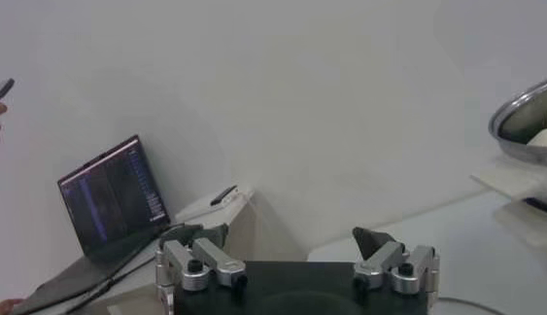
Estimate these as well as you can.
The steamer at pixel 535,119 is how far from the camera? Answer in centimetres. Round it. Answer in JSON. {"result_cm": 42}
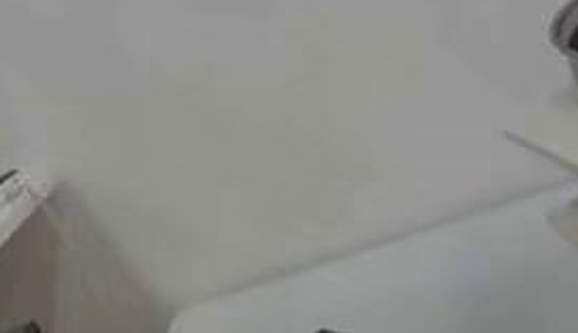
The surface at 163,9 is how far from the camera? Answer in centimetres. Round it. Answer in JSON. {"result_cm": 72}
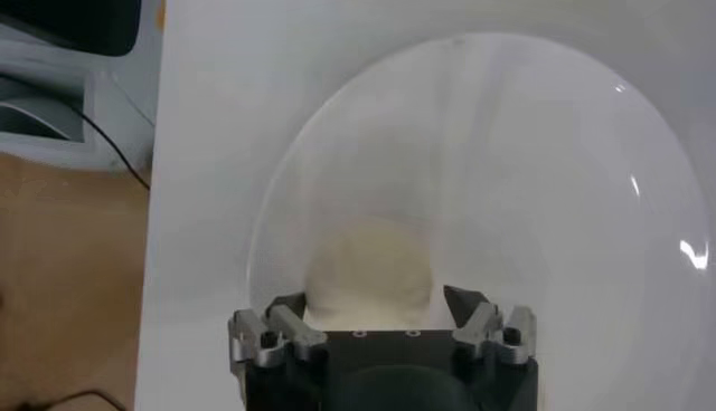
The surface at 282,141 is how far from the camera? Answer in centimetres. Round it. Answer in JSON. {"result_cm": 24}
